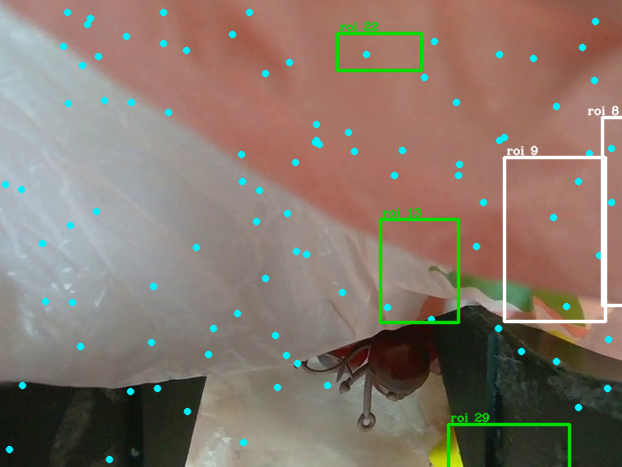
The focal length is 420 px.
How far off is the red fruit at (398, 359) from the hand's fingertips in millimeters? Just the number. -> 35
